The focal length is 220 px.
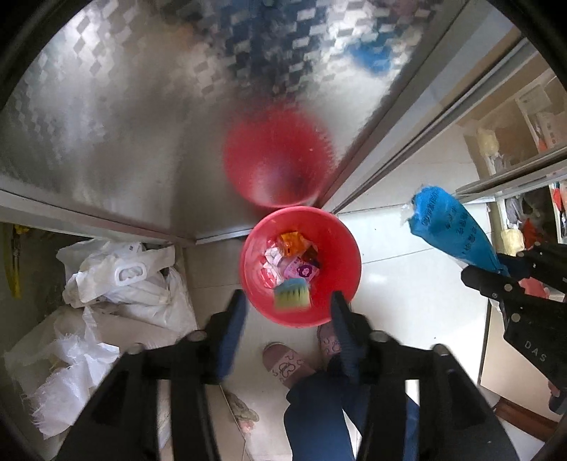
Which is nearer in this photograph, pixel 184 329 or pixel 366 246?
pixel 184 329

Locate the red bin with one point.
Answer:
(349, 248)

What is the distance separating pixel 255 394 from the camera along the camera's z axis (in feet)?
2.061

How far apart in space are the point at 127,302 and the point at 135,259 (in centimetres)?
12.8

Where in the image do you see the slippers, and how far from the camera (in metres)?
[284, 365], 0.579 metres

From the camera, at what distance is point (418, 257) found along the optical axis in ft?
2.043

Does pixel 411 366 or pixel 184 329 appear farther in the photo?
pixel 184 329

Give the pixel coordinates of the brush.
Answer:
[291, 297]

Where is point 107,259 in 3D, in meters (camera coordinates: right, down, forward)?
(-0.353, 0.041, 0.315)

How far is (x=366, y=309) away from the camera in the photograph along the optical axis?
59.7cm

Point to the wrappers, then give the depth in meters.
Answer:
(291, 259), 0.605 meters

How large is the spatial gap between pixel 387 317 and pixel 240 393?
580 millimetres

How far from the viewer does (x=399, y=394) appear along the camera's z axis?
0.048 m

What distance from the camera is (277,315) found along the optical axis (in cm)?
41.5

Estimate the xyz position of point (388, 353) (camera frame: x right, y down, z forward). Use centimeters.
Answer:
(3.8, 4.3, 6.6)

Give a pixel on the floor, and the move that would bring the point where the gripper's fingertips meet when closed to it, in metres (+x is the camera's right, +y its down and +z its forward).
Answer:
(408, 284), offset (0.393, 0.115, 0.483)

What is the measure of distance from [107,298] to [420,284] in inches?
35.20

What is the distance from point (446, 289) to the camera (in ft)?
2.005

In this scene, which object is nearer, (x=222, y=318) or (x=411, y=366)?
(x=411, y=366)

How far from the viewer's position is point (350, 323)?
0.289ft

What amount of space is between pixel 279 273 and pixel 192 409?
1.833 feet

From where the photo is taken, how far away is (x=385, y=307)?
602mm
